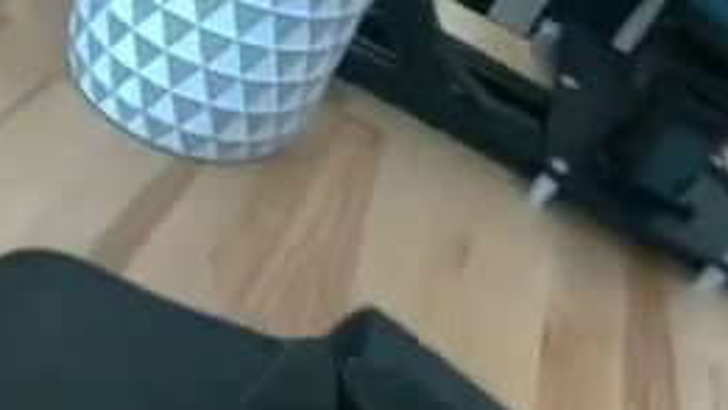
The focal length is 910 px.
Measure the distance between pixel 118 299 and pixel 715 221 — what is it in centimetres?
36.9

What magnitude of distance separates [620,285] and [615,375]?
0.07m

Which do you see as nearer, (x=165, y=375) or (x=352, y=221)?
(x=165, y=375)

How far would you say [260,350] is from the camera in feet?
1.02

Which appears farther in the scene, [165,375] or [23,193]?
[23,193]

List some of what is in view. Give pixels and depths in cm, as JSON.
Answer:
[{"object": "black slide", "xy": [90, 394], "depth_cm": 26.7}, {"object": "white patterned pot", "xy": [227, 4], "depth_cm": 36.3}]

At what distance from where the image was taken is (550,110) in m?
0.56

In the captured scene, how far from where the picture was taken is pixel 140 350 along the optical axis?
11.27 inches

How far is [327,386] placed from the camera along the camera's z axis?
0.09 meters

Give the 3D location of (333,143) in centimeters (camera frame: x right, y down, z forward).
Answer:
(-1.8, -3.2, 48.1)

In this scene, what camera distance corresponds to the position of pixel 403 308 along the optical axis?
41.0cm

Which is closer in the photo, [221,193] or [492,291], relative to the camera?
[221,193]

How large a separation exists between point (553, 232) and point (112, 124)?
0.25 metres

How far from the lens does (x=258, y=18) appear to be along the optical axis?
1.207 feet

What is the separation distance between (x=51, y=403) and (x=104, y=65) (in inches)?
7.31

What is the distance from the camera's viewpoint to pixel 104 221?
0.36m

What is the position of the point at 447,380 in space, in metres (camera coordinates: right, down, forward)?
(0.026, 0.058, 0.303)

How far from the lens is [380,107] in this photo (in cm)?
52.9
